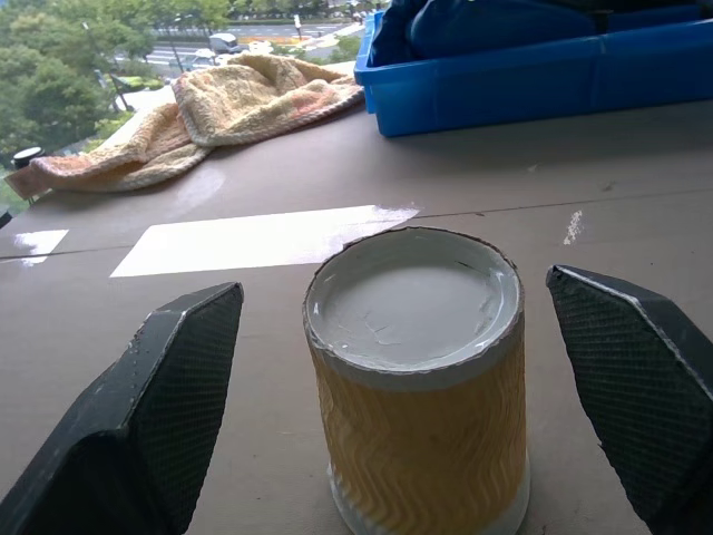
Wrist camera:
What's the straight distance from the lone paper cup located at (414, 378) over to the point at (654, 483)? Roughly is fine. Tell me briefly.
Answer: Estimated: 4 cm.
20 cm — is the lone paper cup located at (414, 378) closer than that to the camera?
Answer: yes
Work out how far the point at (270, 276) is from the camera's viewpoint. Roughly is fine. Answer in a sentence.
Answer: That's 25 cm.
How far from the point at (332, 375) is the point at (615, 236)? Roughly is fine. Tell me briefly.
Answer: About 20 cm, straight-line.
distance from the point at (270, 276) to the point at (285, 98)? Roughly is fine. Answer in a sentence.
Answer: The distance is about 27 cm.
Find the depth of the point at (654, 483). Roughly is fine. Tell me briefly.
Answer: Close to 7 cm.
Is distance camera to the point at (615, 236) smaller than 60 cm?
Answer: yes
